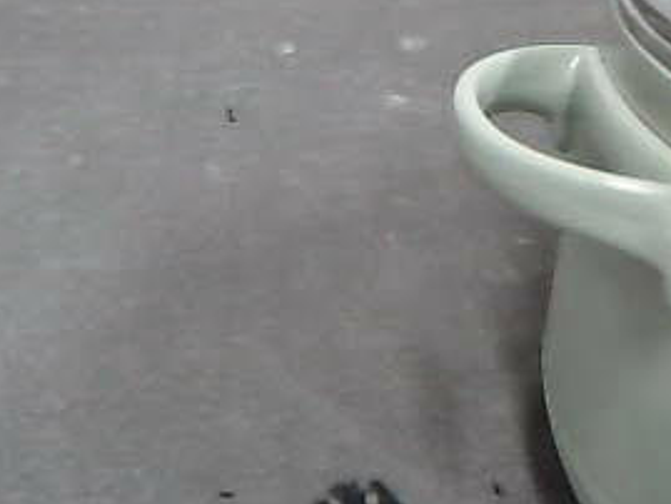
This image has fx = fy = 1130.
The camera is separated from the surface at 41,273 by 39.9 centimeters.
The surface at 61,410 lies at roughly 33.3 centimeters from the camera.
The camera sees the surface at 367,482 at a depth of 30.4 centimeters.
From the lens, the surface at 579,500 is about 27.0 centimeters away.
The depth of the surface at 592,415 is 25.5 centimeters.
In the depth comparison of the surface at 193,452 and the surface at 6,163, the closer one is the surface at 193,452.
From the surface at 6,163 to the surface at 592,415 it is 29.9 centimeters.
